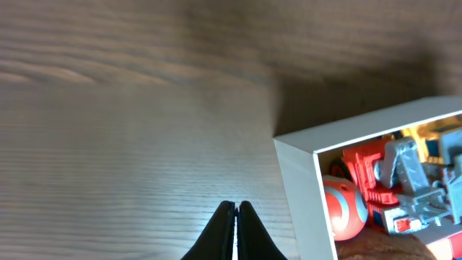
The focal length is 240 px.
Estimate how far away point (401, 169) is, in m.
0.20
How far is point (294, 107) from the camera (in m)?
0.26
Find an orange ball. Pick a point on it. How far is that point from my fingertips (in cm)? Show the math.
Where the fingertips would meet: pixel (230, 213), depth ~ 9.5 cm
Orange ball: pixel (343, 198), depth ~ 19.7 cm
Forward = object depth - fingertip depth = 19.7 - 9.5 = 10.2 cm
Right of the fingertips ~ 9.4 cm
Down from the fingertips ~ 2.3 cm
Total distance = sqrt(forward**2 + right**2 + down**2) = sqrt(10.2**2 + 9.4**2 + 2.3**2) = 14.1 cm
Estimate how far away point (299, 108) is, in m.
0.26
